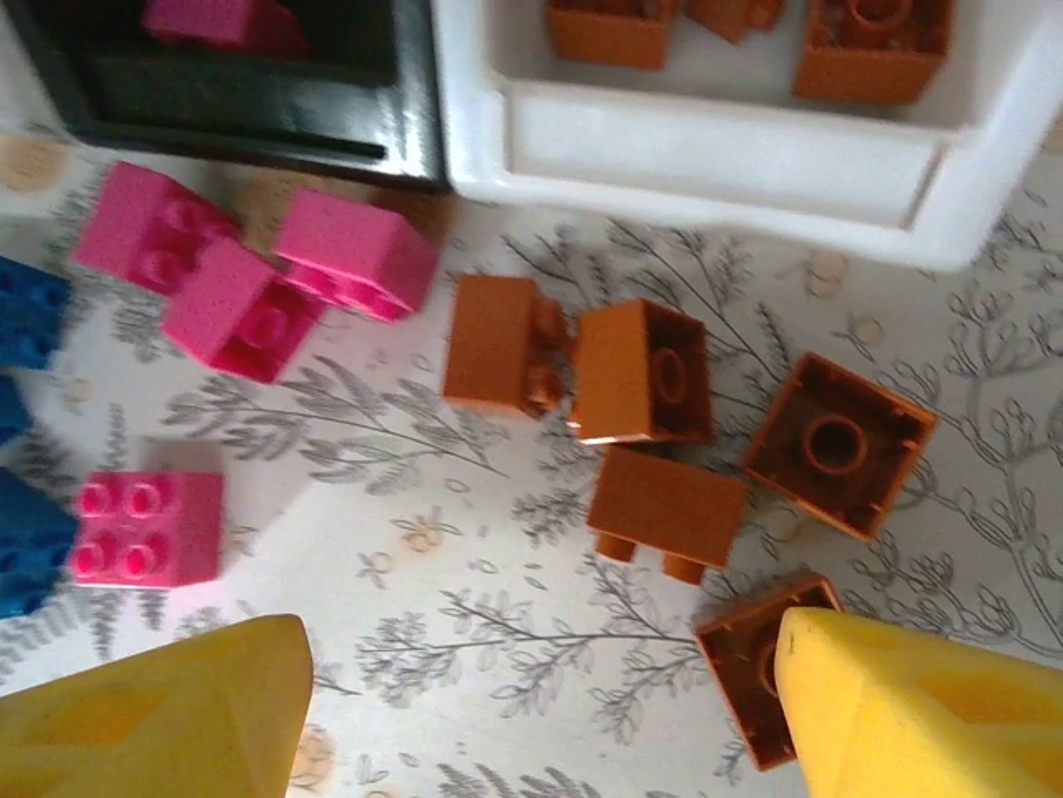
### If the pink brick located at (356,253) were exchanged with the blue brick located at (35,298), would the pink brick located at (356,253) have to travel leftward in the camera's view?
yes

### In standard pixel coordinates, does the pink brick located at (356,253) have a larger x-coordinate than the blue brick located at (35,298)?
yes

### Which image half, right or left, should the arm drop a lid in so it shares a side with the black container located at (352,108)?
left

